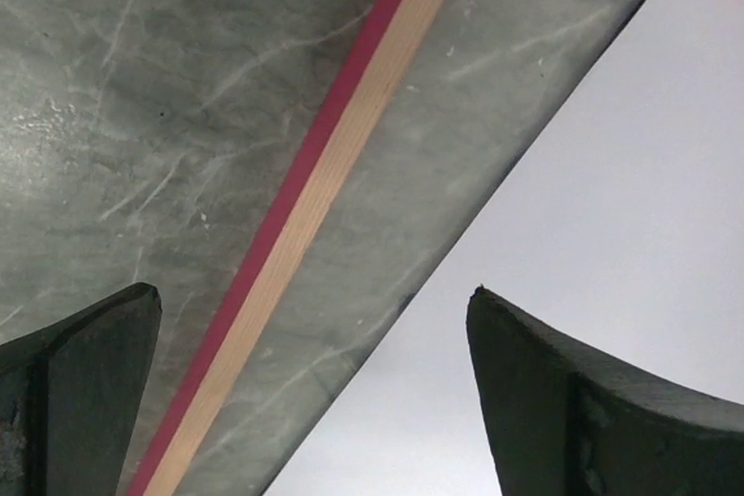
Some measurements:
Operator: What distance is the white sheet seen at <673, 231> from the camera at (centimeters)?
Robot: Approximately 33.0cm
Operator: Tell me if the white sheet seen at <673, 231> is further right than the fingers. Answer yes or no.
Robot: Yes
